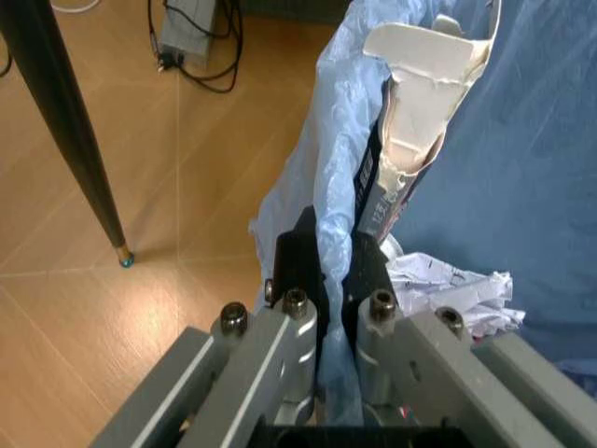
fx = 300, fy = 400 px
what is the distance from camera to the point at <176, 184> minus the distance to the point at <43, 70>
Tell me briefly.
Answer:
50.0 centimetres behind.
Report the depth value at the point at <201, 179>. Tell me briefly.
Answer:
It's 83.5 centimetres away.
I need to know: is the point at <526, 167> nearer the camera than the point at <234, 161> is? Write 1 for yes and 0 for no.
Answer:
1
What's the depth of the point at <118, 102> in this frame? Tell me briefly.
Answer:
The point at <118, 102> sits about 83.2 centimetres away.
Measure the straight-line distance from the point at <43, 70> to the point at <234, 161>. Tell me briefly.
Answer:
Roughly 55.9 centimetres.
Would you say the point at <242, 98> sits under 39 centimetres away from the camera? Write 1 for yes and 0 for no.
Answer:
0
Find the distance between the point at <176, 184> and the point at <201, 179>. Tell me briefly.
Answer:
Looks like 6.4 centimetres.
